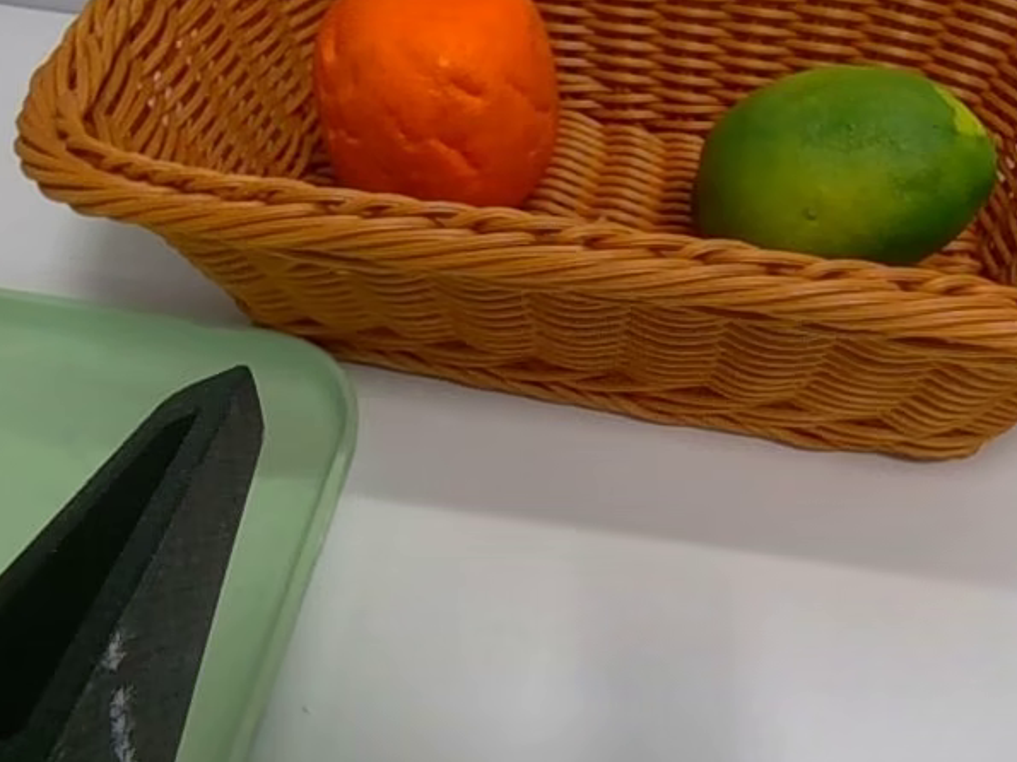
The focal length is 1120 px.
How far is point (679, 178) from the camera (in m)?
0.393
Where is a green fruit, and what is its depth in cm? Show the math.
Location: (852, 163)
Endpoints: (703, 148), (995, 175)
Apparent span = sqrt((995 - 703)^2 + (175 - 148)^2) = 293 px
Real span: about 8.3 cm
Distance from the camera = focal length * real span / apparent span = 1120 * 8.3 / 293 = 31.7 cm
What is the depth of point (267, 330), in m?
0.327
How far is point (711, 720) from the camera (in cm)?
27.6
